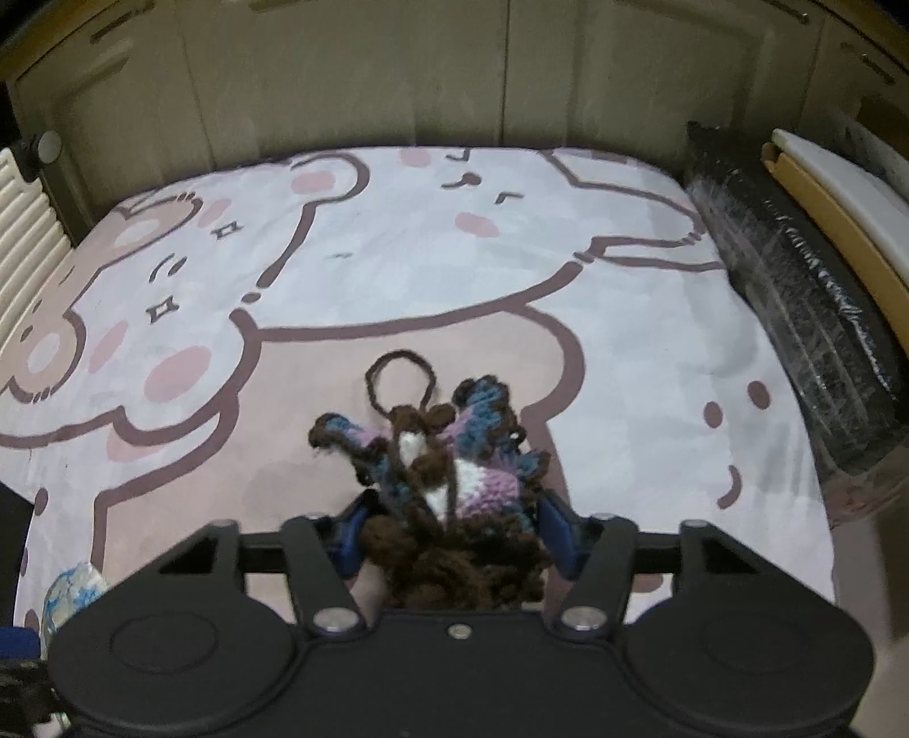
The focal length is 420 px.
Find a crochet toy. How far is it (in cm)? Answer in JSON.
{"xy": [449, 470], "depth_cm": 11.4}
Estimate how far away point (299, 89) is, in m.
0.338
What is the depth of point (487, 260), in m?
0.273
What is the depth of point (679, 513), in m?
0.174
